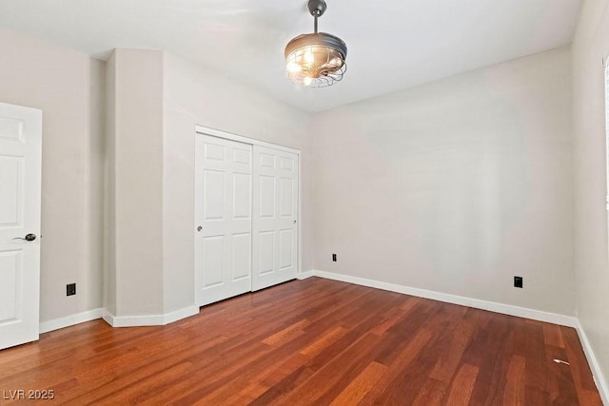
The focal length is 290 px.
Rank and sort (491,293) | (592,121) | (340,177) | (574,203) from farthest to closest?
(340,177), (491,293), (574,203), (592,121)

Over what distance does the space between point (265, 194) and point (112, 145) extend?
1912 mm

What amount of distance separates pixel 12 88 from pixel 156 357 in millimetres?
2681

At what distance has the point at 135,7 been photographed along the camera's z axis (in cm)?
233

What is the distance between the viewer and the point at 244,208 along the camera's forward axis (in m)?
3.87

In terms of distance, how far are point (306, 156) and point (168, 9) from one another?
9.35 ft

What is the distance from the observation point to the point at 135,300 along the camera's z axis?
2904mm

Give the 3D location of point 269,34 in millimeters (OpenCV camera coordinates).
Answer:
(-323, -1568, 2693)

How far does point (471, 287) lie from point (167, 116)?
391 centimetres

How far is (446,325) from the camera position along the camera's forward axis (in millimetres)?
2902

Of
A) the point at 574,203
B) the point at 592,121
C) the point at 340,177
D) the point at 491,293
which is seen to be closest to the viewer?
the point at 592,121

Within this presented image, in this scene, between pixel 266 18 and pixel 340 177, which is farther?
pixel 340 177

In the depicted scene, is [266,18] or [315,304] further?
[315,304]

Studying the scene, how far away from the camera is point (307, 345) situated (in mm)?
2479

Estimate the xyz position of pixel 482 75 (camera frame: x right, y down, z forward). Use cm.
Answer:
(206, -148, 335)

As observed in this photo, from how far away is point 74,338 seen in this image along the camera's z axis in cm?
261

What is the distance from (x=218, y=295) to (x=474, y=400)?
107 inches

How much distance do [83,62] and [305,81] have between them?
2.39 meters

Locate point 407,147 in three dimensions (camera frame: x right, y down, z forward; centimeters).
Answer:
(140, -75, 391)

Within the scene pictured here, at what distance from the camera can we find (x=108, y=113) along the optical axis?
3.03 m

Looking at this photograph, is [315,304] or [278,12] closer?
[278,12]

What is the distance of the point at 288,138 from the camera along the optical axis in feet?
14.8

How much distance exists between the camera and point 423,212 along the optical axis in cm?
377
